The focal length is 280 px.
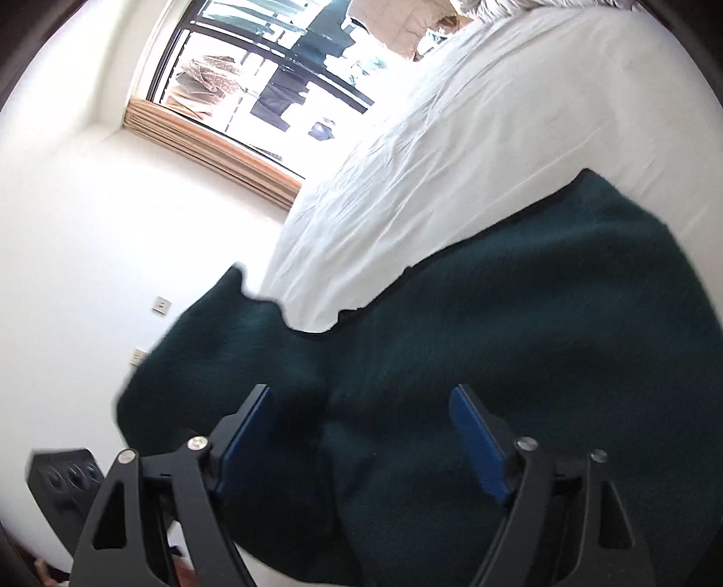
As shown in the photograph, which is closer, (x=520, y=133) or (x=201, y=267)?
(x=520, y=133)

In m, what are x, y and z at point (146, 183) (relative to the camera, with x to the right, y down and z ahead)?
(-1.640, -0.989, 1.446)

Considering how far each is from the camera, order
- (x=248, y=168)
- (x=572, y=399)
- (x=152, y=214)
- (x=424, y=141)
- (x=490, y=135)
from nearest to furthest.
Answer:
(x=572, y=399)
(x=490, y=135)
(x=424, y=141)
(x=152, y=214)
(x=248, y=168)

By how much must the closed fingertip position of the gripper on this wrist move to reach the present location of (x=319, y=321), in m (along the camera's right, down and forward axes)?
(-0.064, -0.024, 0.268)

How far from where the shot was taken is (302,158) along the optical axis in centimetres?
288.5

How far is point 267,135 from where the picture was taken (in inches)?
110.15

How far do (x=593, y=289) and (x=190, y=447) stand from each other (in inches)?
7.62

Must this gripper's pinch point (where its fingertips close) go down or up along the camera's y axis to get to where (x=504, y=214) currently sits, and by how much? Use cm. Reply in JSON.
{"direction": "up", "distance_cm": 11.9}

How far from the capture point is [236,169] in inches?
75.62

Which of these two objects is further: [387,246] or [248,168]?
[248,168]

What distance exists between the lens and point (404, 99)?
62.3 centimetres

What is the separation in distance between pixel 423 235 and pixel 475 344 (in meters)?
0.158

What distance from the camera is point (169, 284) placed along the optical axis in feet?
4.426

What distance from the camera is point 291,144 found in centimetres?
292.3

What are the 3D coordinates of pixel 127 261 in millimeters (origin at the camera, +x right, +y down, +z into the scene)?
(-1417, -314, 1195)

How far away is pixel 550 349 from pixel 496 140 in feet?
0.811

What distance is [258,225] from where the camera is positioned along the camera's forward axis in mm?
2021

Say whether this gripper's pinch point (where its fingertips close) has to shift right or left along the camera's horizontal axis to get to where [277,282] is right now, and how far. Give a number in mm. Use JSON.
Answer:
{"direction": "left", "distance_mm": 234}

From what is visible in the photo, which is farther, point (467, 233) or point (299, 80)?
point (299, 80)

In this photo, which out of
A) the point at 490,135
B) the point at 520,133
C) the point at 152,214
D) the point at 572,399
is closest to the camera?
the point at 572,399

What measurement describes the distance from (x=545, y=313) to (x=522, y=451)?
0.305 ft

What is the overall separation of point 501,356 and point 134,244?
193.5 cm

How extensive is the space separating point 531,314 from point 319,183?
0.954 metres

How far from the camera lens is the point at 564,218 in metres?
0.148

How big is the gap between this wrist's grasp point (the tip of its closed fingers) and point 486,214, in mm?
184

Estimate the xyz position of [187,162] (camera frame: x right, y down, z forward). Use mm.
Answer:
(-1514, -1304, 1772)

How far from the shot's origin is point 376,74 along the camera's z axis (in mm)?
2249
